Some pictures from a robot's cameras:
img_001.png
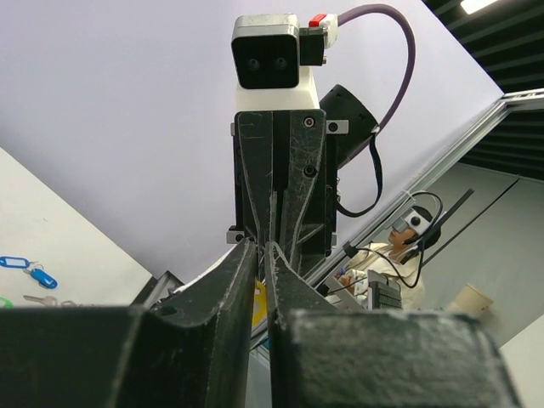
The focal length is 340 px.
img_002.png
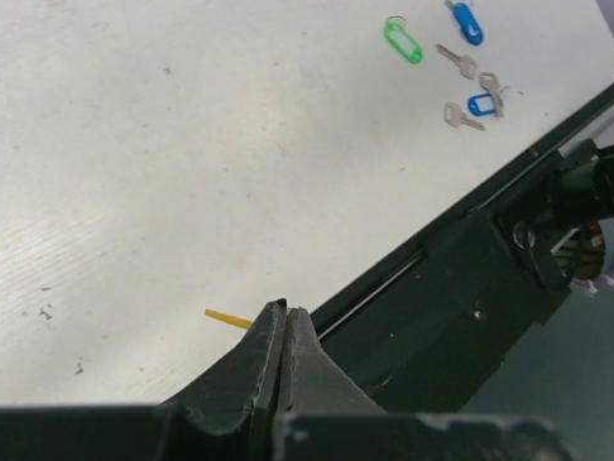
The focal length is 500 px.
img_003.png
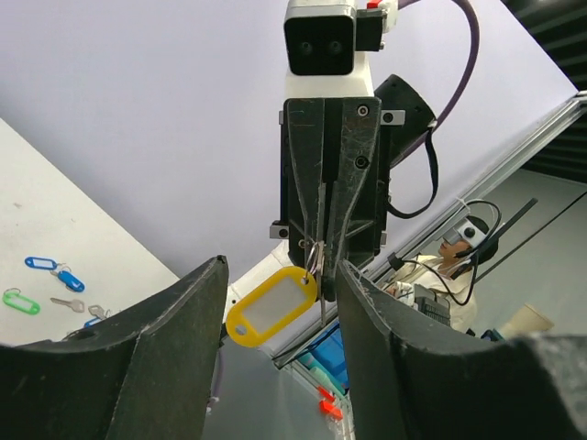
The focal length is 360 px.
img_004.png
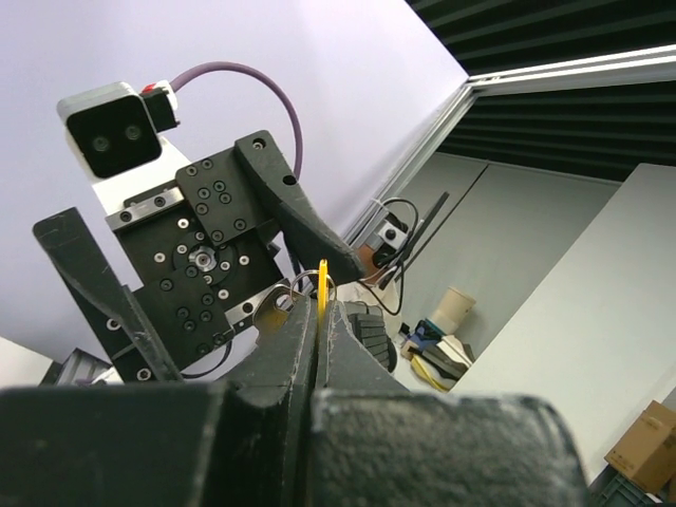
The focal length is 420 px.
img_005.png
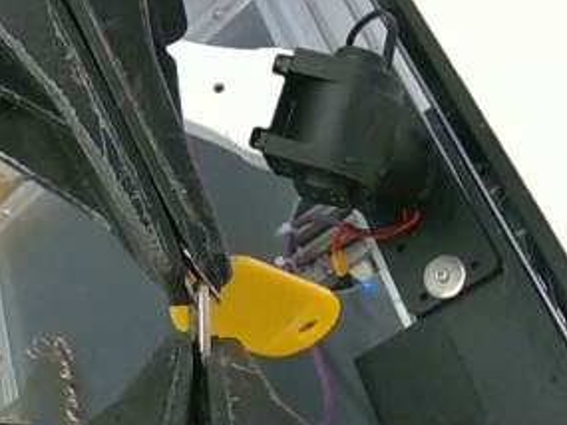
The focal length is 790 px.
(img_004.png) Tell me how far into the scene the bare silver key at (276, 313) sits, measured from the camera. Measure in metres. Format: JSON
{"value_m": 0.252}
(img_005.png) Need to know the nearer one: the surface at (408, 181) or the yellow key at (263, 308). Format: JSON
{"value": "yellow key at (263, 308)"}
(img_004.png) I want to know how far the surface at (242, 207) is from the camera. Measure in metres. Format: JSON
{"value_m": 0.250}
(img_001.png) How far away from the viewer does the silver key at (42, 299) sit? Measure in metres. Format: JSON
{"value_m": 0.551}
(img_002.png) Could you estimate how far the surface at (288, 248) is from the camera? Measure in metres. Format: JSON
{"value_m": 0.405}
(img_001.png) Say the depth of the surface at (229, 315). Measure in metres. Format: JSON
{"value_m": 0.072}
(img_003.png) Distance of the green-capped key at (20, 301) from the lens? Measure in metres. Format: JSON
{"value_m": 0.510}
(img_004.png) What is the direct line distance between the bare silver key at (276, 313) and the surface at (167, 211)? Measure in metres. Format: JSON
{"value_m": 0.088}
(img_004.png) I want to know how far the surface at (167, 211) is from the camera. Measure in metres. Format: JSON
{"value_m": 0.246}
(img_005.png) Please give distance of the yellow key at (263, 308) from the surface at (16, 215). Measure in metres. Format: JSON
{"value_m": 0.771}
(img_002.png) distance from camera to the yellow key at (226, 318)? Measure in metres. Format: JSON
{"value_m": 0.372}
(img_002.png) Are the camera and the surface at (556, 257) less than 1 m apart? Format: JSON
{"value": true}
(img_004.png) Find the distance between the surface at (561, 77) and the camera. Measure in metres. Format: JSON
{"value_m": 0.650}
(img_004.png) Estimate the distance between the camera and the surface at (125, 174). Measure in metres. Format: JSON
{"value_m": 0.244}
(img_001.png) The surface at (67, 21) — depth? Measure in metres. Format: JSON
{"value_m": 0.753}
